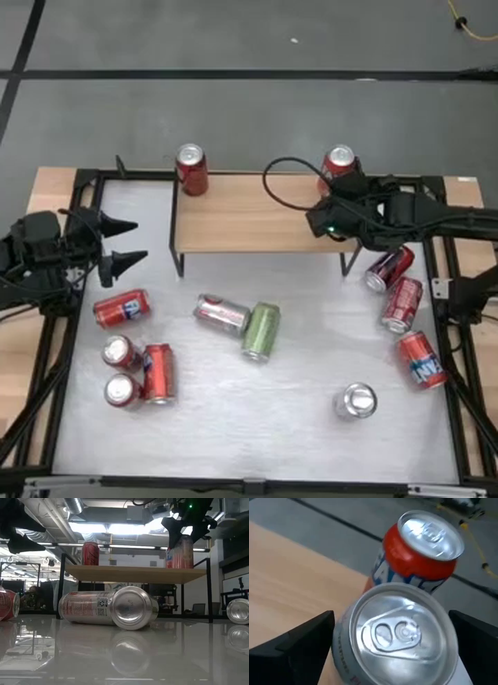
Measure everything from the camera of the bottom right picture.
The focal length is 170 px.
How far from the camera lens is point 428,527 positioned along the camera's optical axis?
0.124 m

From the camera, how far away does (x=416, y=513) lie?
12.8 cm

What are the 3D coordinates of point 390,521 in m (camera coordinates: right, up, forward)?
(0.208, 0.839, 1.993)

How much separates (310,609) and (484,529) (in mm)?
3149

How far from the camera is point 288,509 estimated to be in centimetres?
166.1

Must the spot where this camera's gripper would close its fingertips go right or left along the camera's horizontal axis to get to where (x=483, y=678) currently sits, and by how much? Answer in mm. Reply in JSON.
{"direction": "right", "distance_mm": 39}

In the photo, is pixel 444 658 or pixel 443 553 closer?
pixel 444 658

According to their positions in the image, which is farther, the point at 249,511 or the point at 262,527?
the point at 249,511

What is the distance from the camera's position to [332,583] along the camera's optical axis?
0.740 feet

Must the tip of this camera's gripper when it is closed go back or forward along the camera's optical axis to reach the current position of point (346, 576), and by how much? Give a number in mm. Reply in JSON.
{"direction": "forward", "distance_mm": 128}

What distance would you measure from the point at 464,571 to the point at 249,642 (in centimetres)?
208.8

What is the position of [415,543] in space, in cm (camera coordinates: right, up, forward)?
(2.9, 3.2, 11.4)

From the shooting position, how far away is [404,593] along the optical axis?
0.091 m

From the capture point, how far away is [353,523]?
1799 millimetres

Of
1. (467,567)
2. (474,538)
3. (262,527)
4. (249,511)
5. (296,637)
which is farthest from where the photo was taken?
(474,538)

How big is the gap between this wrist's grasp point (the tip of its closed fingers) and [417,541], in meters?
0.056

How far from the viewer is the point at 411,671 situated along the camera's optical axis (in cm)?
7.2

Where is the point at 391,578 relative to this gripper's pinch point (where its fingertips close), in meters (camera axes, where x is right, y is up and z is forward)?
(0.001, 0.029, 0.024)

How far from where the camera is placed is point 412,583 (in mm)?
123

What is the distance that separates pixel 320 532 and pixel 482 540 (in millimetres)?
2243

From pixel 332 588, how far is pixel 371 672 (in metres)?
0.165

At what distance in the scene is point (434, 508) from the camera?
2.422 m

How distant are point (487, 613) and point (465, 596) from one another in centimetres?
25.7

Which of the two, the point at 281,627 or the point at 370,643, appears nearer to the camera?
the point at 370,643

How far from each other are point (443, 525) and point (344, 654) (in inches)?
4.60

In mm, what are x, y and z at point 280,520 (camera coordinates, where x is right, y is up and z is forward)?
(-862, 657, 1559)

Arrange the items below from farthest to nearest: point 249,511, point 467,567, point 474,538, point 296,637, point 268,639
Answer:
point 474,538, point 467,567, point 249,511, point 268,639, point 296,637
